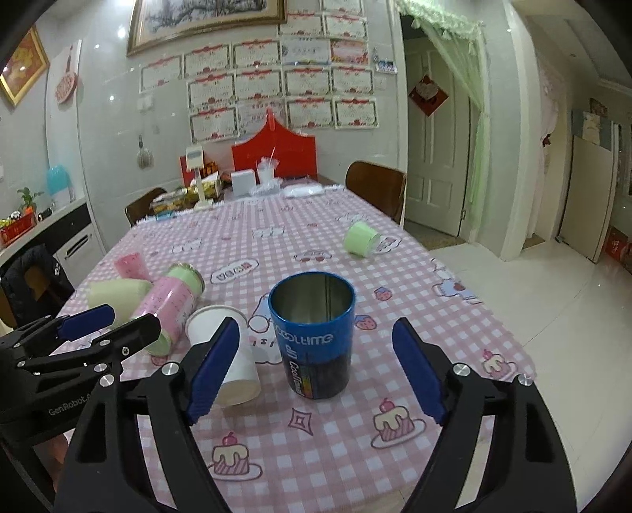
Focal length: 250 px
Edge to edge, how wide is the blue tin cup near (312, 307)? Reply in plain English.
My estimate is 5.7 centimetres.
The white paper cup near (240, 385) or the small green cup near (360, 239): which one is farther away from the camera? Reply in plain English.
The small green cup, by depth.
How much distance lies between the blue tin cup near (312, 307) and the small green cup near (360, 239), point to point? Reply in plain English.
23.5 centimetres
